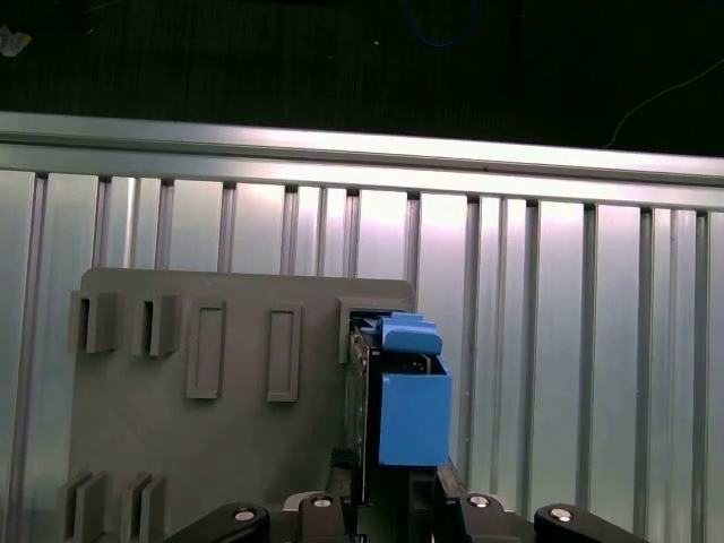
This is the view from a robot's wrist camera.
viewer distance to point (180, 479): 26.9 centimeters
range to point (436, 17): 111.9 centimeters
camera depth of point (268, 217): 28.5 centimeters
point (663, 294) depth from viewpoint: 29.7 centimeters
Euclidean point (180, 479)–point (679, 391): 32.6 centimeters
